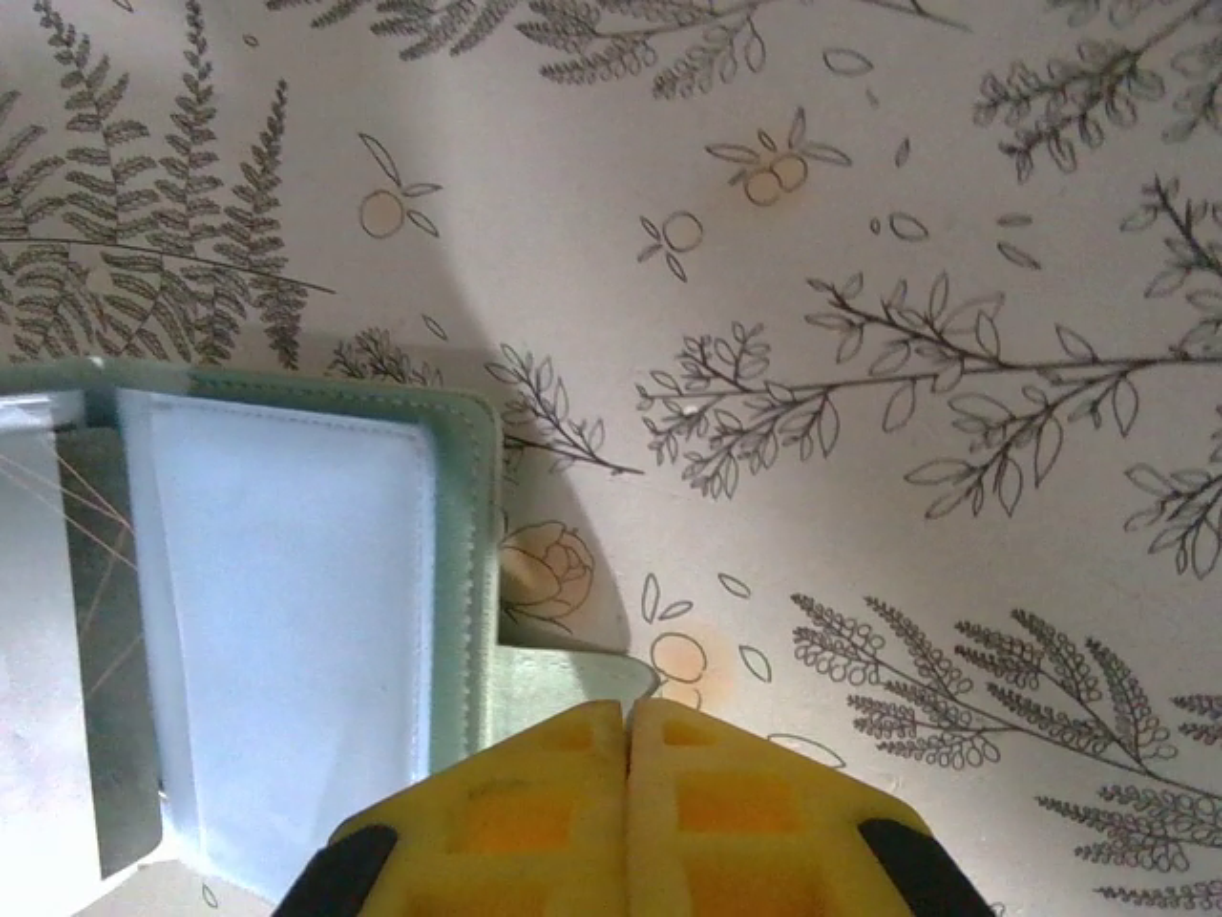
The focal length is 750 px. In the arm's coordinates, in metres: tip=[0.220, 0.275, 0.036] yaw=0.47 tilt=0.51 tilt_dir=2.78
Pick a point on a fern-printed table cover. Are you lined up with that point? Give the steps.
Fern-printed table cover: pixel (829, 295)
Where the gripper would land: (678, 676)
Gap right in the image: about 0.022 m
Gap up in the image: about 0.057 m
Image right, in the arm's axes = (cos(yaw), sin(yaw)) = (cos(0.47), sin(0.47)) = (0.892, 0.453)
Image up, in the arm's axes = (-sin(yaw), cos(yaw)) = (-0.453, 0.892)
Move = gap right * image right + gap up * image up = 0.022 * (0.892, 0.453) + 0.057 * (-0.453, 0.892) = (-0.006, 0.061) m
Target = tip + move = (0.220, 0.275) + (-0.006, 0.061) = (0.214, 0.336) m
Length of the move = sqrt((-0.006)^2 + 0.061^2) = 0.061 m
Lined up (within 0.02 m)? 0.061 >= 0.02, so no
